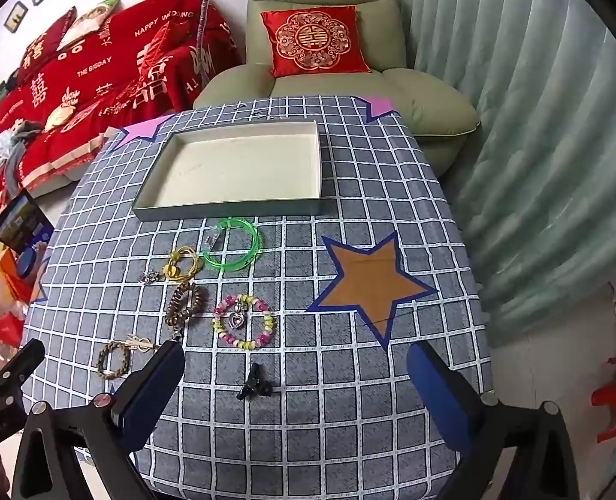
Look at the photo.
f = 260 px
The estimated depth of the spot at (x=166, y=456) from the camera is nineteen centimetres.
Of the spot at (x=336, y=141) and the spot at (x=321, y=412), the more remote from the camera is the spot at (x=336, y=141).
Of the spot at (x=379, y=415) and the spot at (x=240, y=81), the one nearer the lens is the spot at (x=379, y=415).
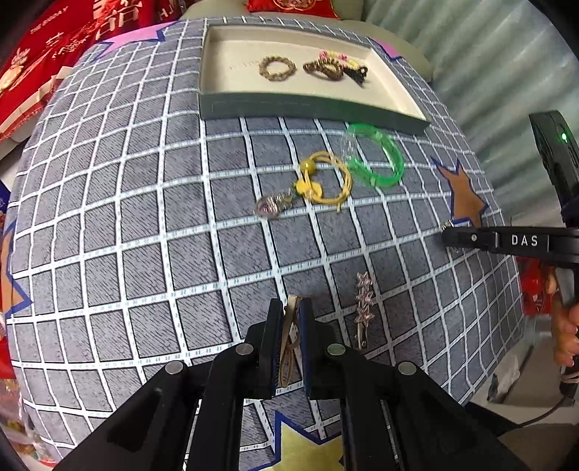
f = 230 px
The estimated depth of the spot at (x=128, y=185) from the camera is fifteen centimetres.
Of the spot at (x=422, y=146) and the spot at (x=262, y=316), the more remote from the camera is the spot at (x=422, y=146).
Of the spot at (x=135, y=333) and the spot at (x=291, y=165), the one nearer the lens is the spot at (x=135, y=333).
